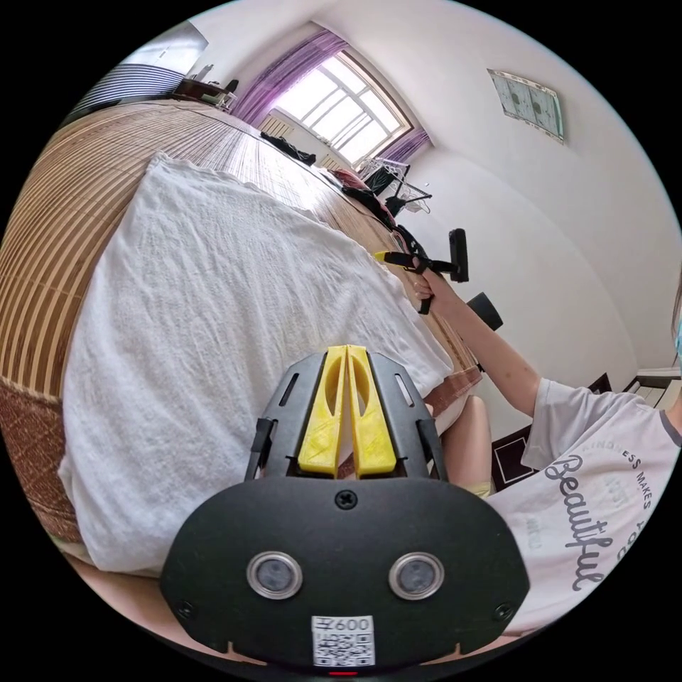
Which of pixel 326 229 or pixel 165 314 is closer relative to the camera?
pixel 165 314

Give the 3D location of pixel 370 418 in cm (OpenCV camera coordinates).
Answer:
(1.1, 2.9, 7.9)

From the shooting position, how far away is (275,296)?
0.21 m

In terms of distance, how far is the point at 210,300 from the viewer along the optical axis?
0.15m

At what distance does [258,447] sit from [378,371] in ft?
0.22

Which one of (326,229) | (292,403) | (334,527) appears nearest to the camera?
(334,527)

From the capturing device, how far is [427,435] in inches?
2.82

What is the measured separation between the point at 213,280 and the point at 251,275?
4.7 cm

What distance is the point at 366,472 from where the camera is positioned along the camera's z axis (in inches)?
2.44

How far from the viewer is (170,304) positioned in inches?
4.75

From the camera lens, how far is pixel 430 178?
3.04 meters

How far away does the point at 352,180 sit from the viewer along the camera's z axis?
1349mm

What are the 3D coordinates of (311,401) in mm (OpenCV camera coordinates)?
(-15, 23, 87)

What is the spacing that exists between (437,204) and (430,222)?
45.6 cm

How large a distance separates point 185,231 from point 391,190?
12.085 ft

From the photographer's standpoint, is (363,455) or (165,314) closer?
(363,455)

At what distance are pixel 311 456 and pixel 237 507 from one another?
31 millimetres

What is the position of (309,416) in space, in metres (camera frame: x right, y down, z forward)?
(-0.015, 0.028, 0.081)

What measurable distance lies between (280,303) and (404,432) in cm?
18.9

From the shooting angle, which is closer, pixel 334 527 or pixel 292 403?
pixel 334 527

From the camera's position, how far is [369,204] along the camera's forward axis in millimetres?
1377

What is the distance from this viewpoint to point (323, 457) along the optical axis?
2.57 inches

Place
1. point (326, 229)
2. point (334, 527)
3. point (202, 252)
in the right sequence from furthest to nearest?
point (326, 229), point (202, 252), point (334, 527)
